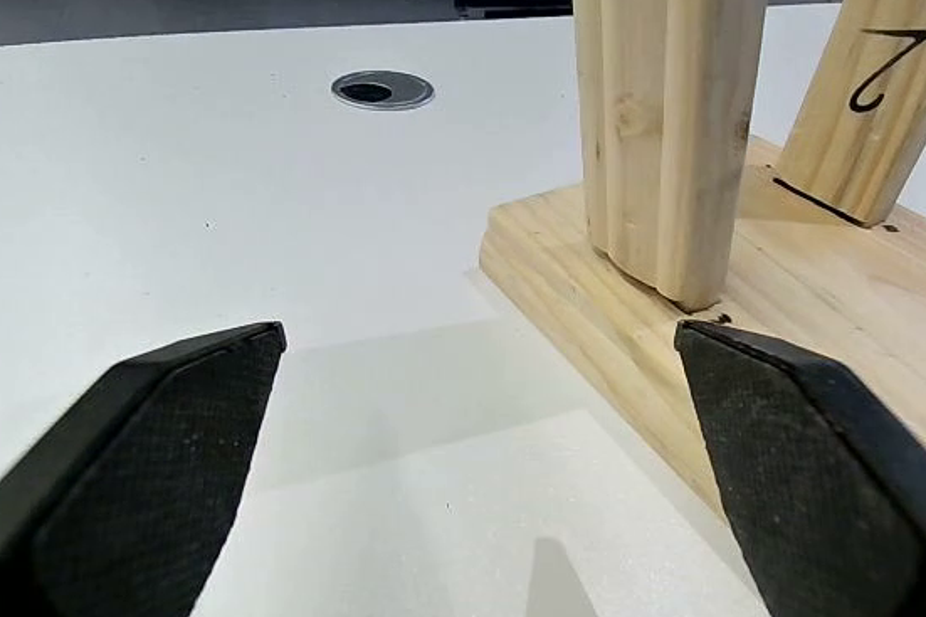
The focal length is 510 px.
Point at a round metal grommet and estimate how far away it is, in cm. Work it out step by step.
Pixel: (363, 89)
Edge pixels: (333, 90), (432, 90)
Size in the image = 432 − 333 = 99 px
Actual size ≈ 5.9 cm
Distance = focal length × actual size / size in the image = 510 × 5.9 / 99 = 30.4 cm
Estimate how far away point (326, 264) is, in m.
0.196
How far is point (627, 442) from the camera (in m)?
0.150
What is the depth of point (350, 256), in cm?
20.1
